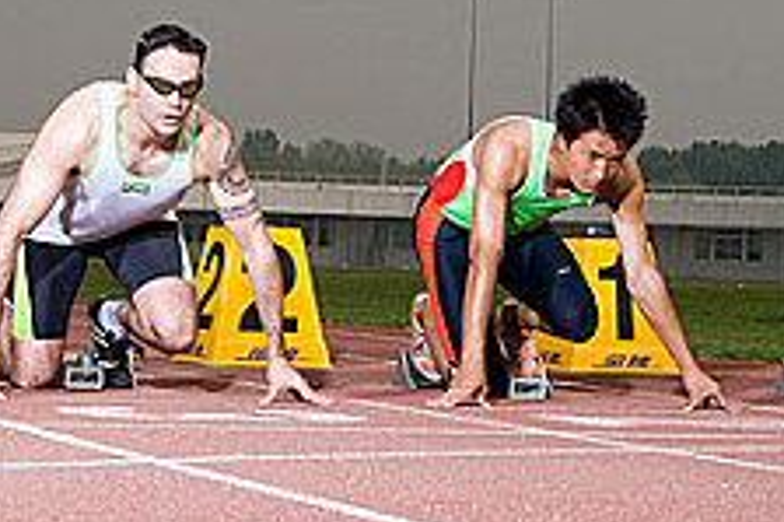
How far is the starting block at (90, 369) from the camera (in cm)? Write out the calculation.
Endpoints: (62, 367), (113, 367)
True size ~ 28.2 cm
Size in pixels = 113 - 62 = 51 px
Focal length ~ 2050 px
Distance = focal length * true size / size in pixels = 2050 * 28.2 / 51 = 1133.5 cm
